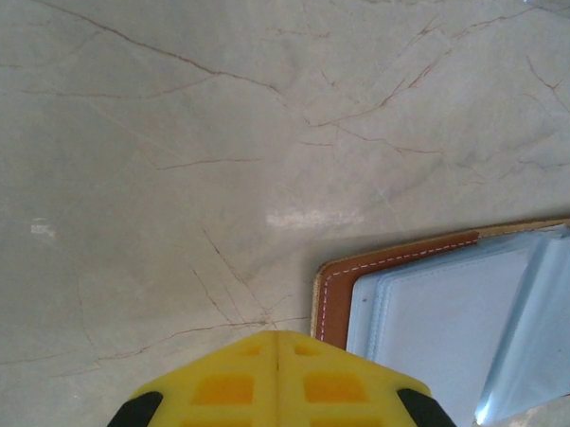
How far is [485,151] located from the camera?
0.111 meters

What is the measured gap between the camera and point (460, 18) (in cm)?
9.0

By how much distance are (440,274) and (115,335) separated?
0.094m

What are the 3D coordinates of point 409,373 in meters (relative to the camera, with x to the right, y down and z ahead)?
(0.043, 0.055, 0.130)

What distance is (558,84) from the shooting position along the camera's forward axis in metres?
0.109

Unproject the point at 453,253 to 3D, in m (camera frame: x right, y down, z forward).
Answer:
(0.053, 0.012, 0.117)

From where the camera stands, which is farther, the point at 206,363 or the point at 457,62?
the point at 457,62

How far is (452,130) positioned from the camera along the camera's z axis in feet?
0.341

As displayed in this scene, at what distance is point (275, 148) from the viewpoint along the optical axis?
0.089m

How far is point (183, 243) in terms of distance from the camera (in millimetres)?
92

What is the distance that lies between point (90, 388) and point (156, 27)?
96 mm

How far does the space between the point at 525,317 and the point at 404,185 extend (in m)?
0.076

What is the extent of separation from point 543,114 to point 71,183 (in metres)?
0.130

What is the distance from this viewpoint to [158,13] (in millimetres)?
69

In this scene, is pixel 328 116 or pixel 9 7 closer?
pixel 9 7

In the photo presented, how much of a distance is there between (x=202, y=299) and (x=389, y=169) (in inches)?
2.47

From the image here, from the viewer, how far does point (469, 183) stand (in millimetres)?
115

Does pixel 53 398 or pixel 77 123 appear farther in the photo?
pixel 53 398

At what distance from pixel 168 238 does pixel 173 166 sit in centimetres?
1.8

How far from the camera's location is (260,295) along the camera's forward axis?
10.8cm

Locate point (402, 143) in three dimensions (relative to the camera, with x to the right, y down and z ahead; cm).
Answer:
(3.2, -1.9, 10.1)
